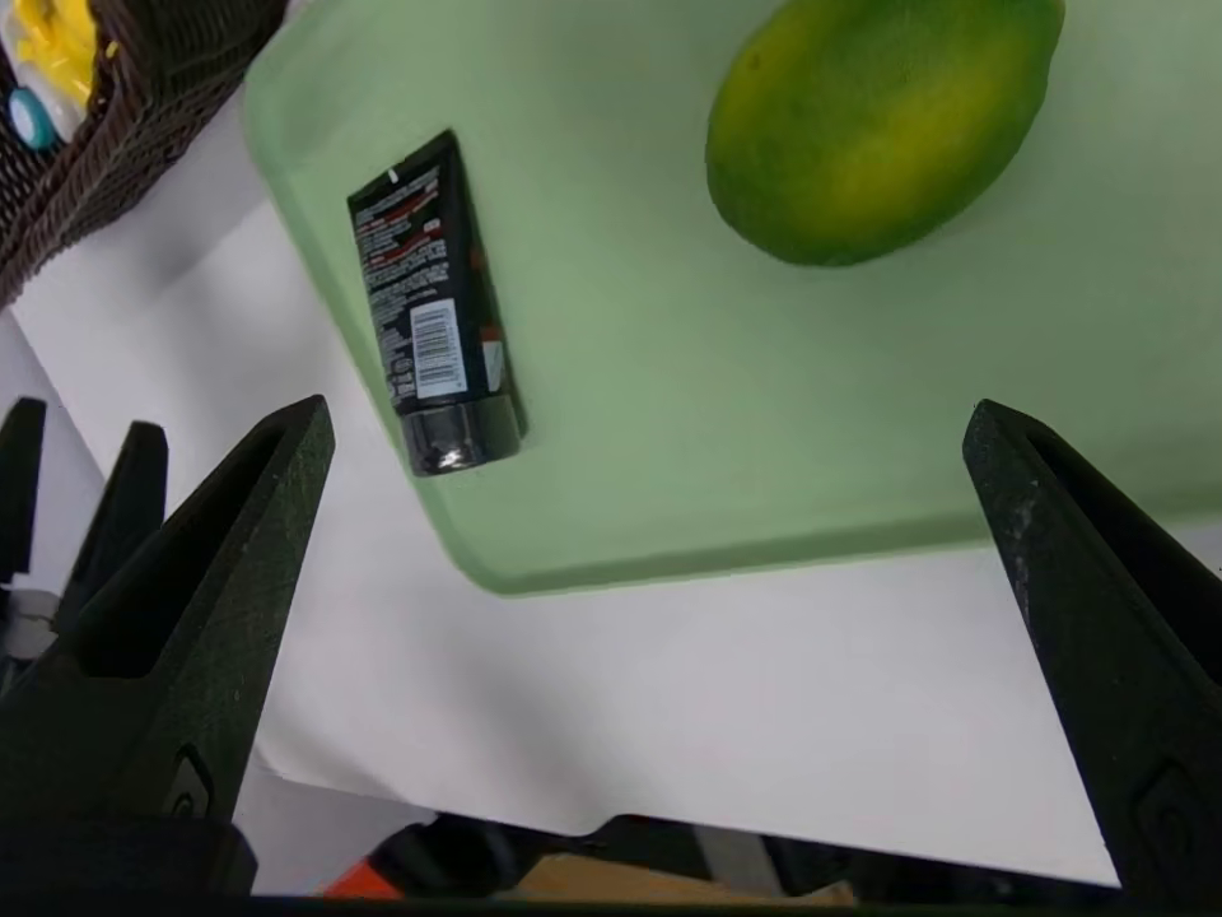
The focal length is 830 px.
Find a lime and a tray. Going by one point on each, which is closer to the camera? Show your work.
Lime: pixel (875, 120), depth ≈ 17.1 cm
Tray: pixel (707, 534), depth ≈ 32.6 cm
Depths: 17.1 < 32.6
Closer to the camera: lime
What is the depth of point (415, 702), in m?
0.53
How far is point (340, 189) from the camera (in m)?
0.37
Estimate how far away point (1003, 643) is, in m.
0.27
